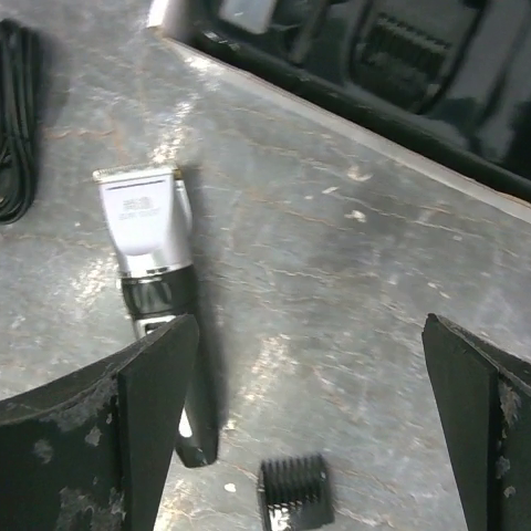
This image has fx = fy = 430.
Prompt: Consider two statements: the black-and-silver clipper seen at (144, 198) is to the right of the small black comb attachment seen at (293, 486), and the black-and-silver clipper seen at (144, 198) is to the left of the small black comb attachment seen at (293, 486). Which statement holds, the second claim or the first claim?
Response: The second claim.

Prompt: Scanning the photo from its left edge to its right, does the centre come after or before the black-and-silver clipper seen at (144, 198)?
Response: After.

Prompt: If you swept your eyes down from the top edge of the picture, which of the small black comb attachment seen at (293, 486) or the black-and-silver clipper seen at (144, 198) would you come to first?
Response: The black-and-silver clipper.

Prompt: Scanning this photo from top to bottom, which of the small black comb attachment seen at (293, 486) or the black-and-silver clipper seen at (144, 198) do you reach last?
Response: The small black comb attachment.

